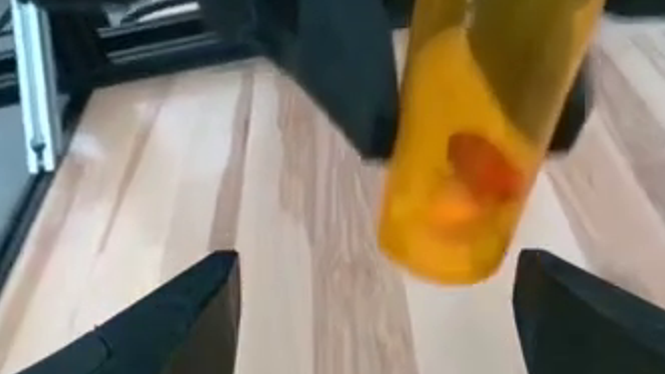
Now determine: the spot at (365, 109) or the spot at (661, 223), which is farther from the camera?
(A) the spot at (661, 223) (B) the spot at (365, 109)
A
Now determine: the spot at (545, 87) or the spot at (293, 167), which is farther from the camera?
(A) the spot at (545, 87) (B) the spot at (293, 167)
B
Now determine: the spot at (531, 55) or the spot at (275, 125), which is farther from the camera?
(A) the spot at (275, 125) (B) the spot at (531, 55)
A
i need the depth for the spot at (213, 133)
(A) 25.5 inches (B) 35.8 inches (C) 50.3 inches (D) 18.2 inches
D
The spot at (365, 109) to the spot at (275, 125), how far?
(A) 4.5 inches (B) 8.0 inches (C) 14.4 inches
C
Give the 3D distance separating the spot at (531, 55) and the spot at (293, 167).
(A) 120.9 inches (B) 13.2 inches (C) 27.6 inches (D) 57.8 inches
B
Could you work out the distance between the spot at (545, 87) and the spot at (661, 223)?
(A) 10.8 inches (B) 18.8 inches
A
